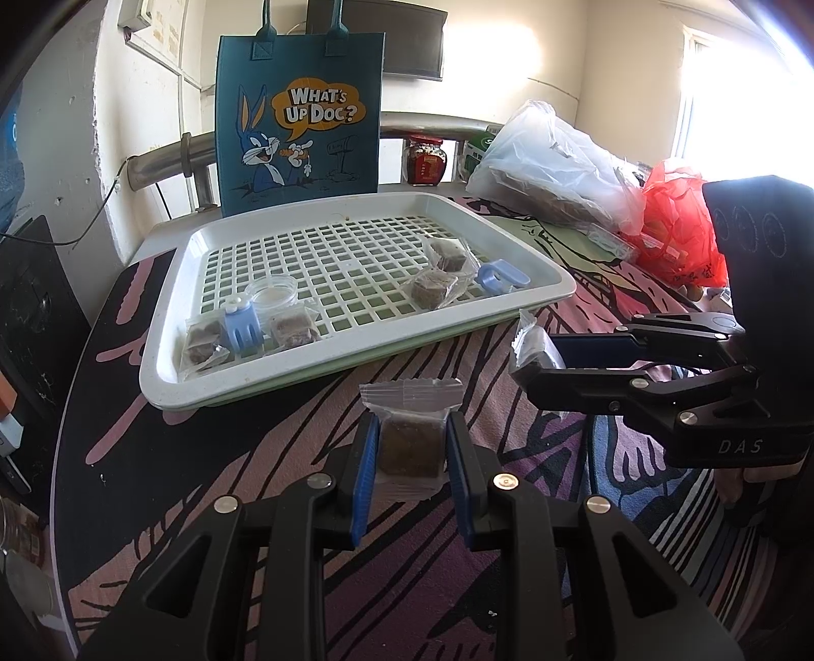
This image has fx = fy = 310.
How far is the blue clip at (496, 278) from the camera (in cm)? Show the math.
Physical span ≈ 3.4 cm
Opposite edges: (479, 284), (520, 270)
Span in the image = √((520 − 479)² + (284 − 270)²) = 43 px
Distance from the camera = focal length × physical span ÷ span in the image = 310 × 3.4 ÷ 43 = 24.5 cm
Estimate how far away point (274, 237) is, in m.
0.304
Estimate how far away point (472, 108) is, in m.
1.484
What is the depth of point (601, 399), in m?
0.103
